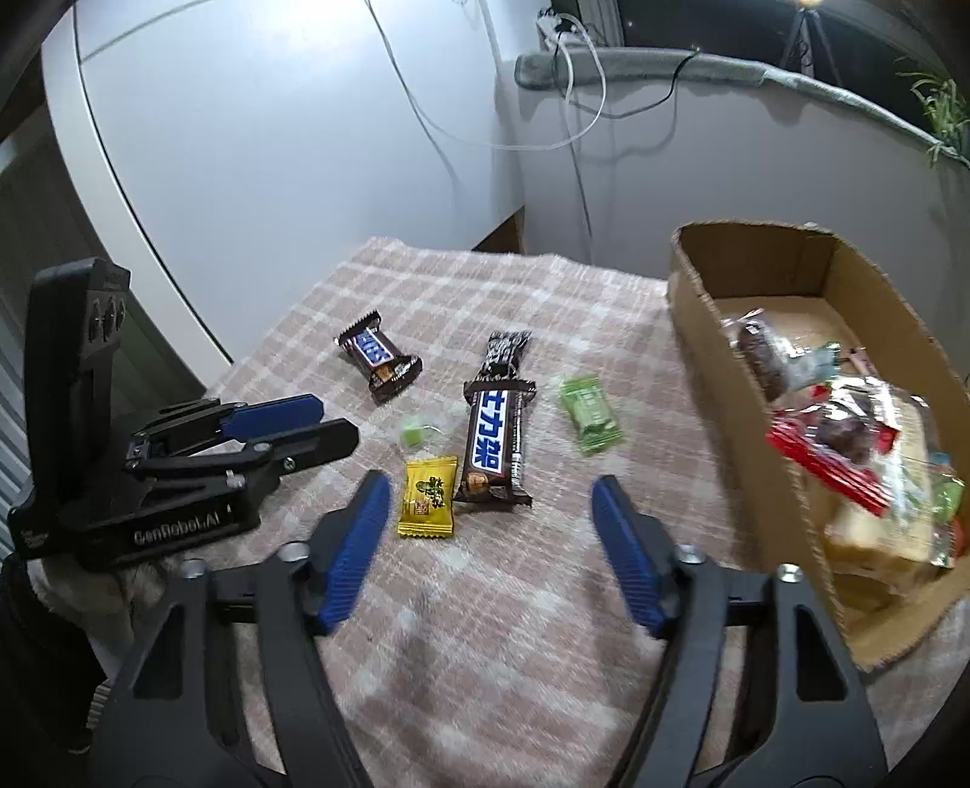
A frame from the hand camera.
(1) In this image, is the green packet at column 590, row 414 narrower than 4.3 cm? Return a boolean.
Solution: true
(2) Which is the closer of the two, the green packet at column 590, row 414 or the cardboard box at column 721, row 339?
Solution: cardboard box
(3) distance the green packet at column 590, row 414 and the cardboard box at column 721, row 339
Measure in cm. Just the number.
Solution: 8.1
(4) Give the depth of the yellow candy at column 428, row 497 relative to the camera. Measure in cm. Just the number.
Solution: 17.8
